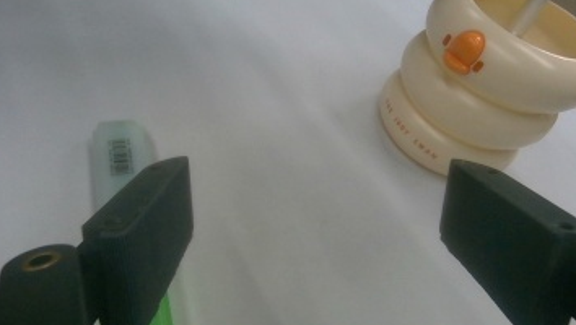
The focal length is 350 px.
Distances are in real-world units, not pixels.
From point x=298, y=43 to point x=34, y=238 it is 233 mm.
Measured in 3D, the distance from the green highlighter @ x=124, y=161 to point x=74, y=174 is 31 mm.
Relative to the camera, the green highlighter @ x=124, y=161 sits at a depth of 174 mm.
Measured from the camera, point x=34, y=238 is 158 mm away.
